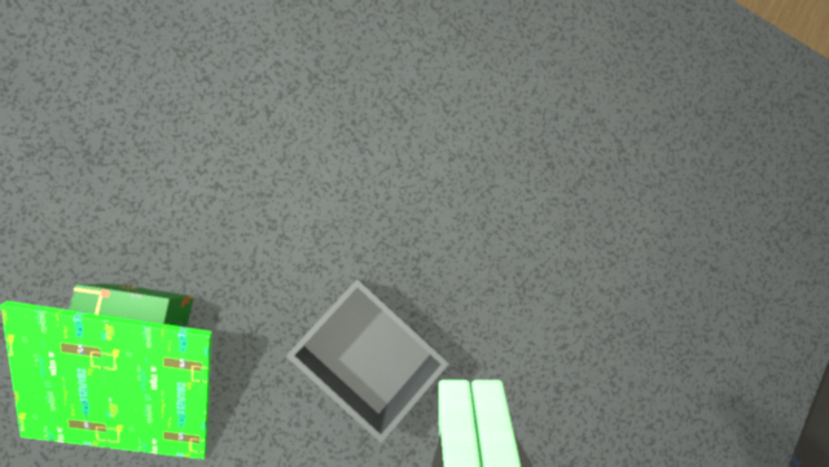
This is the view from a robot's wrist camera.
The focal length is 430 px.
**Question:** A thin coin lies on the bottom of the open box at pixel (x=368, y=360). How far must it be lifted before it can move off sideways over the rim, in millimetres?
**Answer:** 54 mm

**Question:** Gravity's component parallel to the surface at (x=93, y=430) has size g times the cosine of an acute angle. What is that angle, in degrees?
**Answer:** 63 deg

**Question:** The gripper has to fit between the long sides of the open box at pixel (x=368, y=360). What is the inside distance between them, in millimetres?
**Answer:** 73 mm

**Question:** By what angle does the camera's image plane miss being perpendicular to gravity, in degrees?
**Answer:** 9 deg

